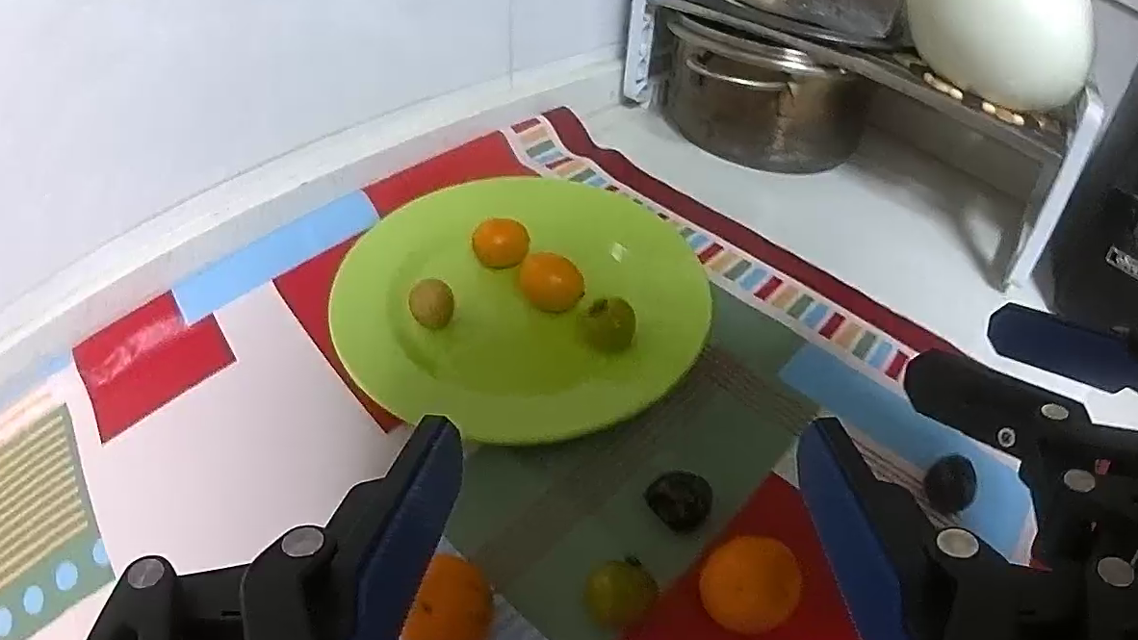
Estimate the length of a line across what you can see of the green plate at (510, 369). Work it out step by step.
True span ≈ 21.4 cm
Edge pixels: (329, 310), (711, 310)
Span in the image = 711 − 329 = 382 px
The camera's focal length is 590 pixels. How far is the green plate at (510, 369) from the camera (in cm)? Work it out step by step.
Distance = focal length × true span / span in the image = 590 × 21.4 / 382 = 33.1 cm
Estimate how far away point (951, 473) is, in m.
0.246
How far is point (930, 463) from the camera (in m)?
0.277
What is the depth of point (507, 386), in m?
0.290
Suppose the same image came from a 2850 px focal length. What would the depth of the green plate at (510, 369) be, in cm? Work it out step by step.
Distance = focal length × true span / span in the image = 2850 × 21.4 / 382 = 159.7 cm
